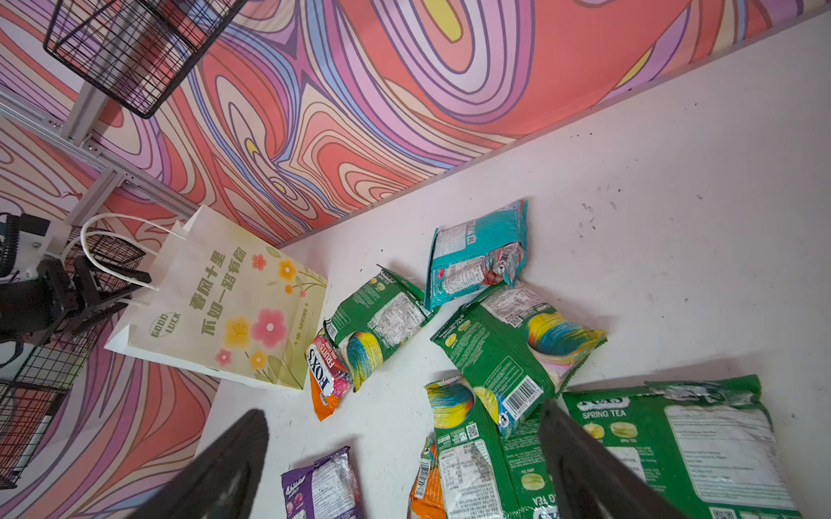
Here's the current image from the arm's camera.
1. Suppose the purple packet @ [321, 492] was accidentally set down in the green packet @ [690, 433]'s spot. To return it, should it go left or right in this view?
Left
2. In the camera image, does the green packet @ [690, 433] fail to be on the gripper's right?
No
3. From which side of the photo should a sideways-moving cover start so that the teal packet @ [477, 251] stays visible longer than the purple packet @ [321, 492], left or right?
Left
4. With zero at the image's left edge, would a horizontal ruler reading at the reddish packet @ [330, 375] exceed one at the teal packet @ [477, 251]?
No
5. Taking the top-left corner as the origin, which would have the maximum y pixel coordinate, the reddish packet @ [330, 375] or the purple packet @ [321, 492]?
The purple packet
